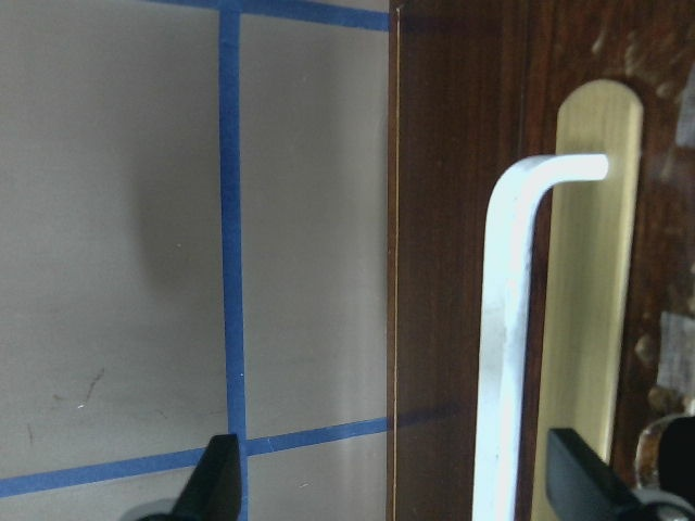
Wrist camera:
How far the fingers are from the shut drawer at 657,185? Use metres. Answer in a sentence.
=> The gap from the gripper tips to the shut drawer at 657,185 is around 0.107 m.
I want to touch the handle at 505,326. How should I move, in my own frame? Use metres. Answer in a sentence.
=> In the end effector's own frame, reaching the handle at 505,326 takes a move of 0.032 m to the right, 0.041 m up and 0.011 m back.
